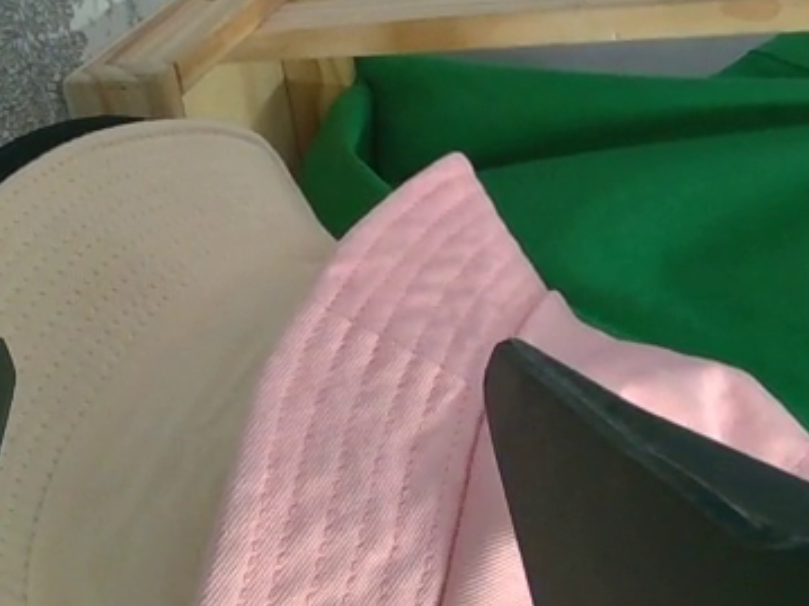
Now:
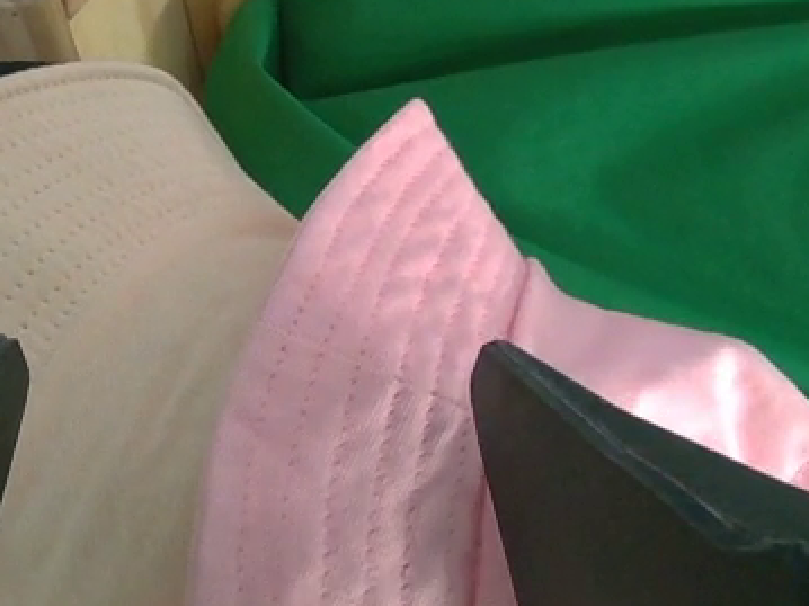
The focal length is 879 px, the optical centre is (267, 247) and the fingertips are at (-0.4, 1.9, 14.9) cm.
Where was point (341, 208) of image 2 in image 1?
[381, 226]
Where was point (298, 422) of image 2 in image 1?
[326, 375]
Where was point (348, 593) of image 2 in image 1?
[354, 497]
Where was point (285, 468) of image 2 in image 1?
[312, 405]
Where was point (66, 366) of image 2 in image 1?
[155, 345]
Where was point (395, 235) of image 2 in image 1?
[425, 250]
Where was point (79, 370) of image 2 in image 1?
[165, 348]
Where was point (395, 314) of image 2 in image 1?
[417, 306]
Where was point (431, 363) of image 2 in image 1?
[442, 345]
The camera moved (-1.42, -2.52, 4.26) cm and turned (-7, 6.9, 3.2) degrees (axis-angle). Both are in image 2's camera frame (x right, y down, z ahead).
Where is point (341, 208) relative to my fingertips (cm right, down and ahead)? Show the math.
Match in image 1: (381, 226)
Lens distortion: small
Corrected for the turn = (381, 226) rotated by (7, -6.9, -3.2) degrees = (271, 115)
Shift in y = 115 - 208 = -93 px
Pixels from centre = 115 - 247 = -132 px
Depth = (focal length × move down - pixels from centre × move ahead) / shift = (879 × (-2.52) - (-132) × 4.26) / (-93) = (-2215.08 - (-562.32)) / (-93) = -1652.76 / (-93) = 17.8 cm
Right of the camera = (x - centre x) × depth / focal length = (341 - 267) × 17.8 / 879 = 1.5 cm
Down from the camera = (y - centre y) × depth / focal length = (208 - 247) × 17.8 / 879 = -0.8 cm
From the fingertips = (right, down, depth) - fingertips = (1.5, -0.8, 17.8) - (-0.4, 1.9, 14.9) = (1.9, -2.7, 2.9) cm
Would the fingertips close on that exact spot? no
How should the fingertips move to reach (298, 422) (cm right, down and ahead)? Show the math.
Match in image 1: (326, 375)
Lens distortion: small
Corrected for the turn = (326, 375) rotated by (7, -6.9, -3.2) degrees = (224, 266)
Shift in y = 266 - 422 = -156 px
Pixels from centre = 266 - 247 = 19 px
Depth = (focal length × move down - pixels from centre × move ahead) / shift = (879 × (-2.52) - 19 × 4.26) / (-156) = (-2215.08 - 80.94) / (-156) = -2296.02 / (-156) = 14.7 cm
Right of the camera = (x - centre x) × depth / focal length = (298 - 267) × 14.7 / 879 = 0.5 cm
Down from the camera = (y - centre y) × depth / focal length = (422 - 247) × 14.7 / 879 = 2.9 cm
From the fingertips = (right, down, depth) - fingertips = (0.5, 2.9, 14.7) - (-0.4, 1.9, 14.9) = (0.9, 1.0, -0.2) cm
Would the fingertips close on that exact spot? yes
